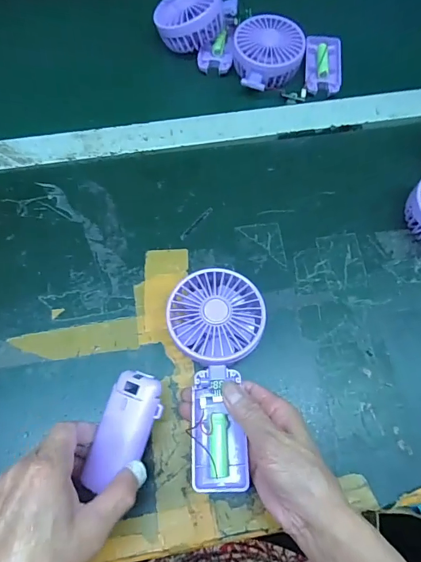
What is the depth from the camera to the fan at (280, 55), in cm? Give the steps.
Opposite edges: (232, 55), (341, 55)
Physical size across the line of sight ≈ 13.6 cm
Size in pixels = 341 − 232 = 109 px
Focal length ≈ 390 px
Depth = focal length × physical size ÷ size in pixels = 390 × 13.6 ÷ 109 = 48.7 cm
